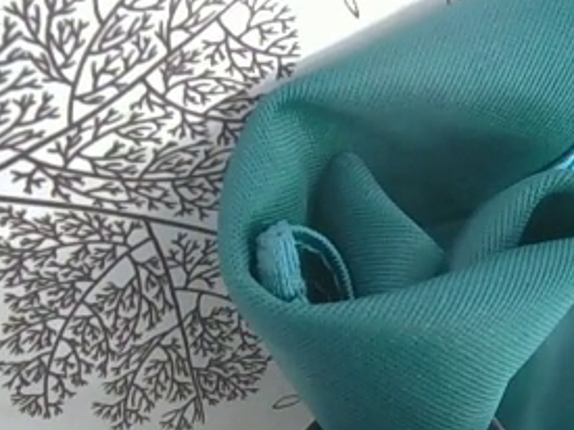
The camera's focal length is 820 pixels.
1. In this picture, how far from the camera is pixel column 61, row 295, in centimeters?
10.8
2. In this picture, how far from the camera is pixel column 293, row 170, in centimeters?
10.8
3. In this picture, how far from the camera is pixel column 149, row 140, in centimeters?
10.2
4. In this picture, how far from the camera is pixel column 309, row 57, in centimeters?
10.6
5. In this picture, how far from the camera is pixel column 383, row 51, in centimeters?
10.7
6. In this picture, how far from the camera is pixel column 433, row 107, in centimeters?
11.0
